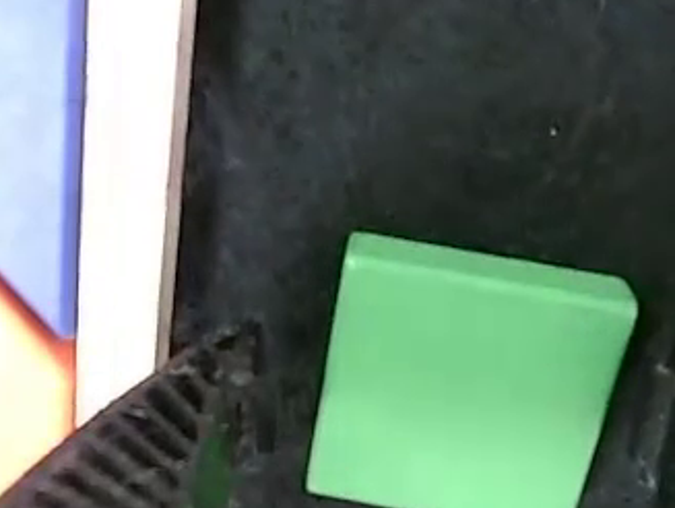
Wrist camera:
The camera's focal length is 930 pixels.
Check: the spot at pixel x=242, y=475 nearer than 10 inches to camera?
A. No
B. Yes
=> B. Yes
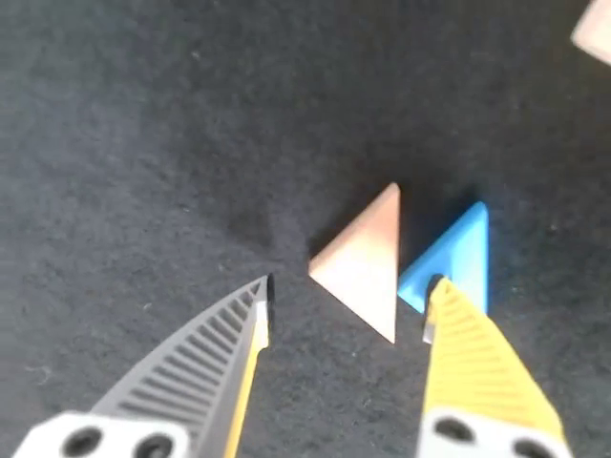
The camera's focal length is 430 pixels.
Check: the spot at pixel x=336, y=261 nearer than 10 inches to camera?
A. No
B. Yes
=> B. Yes
